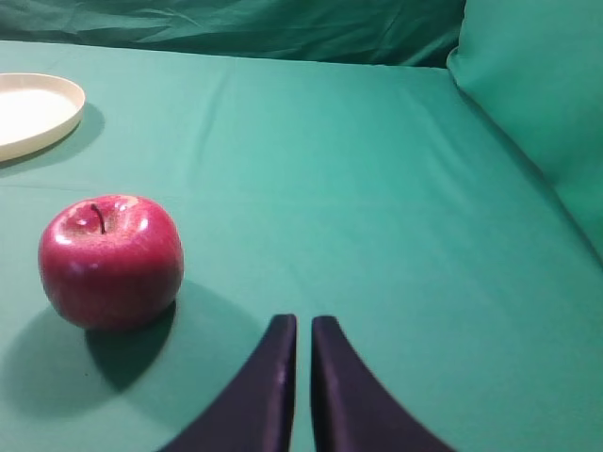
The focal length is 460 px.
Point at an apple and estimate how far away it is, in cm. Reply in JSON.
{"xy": [111, 260], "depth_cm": 24.1}
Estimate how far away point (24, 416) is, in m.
0.239
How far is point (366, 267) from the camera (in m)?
0.334
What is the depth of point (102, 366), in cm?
26.4
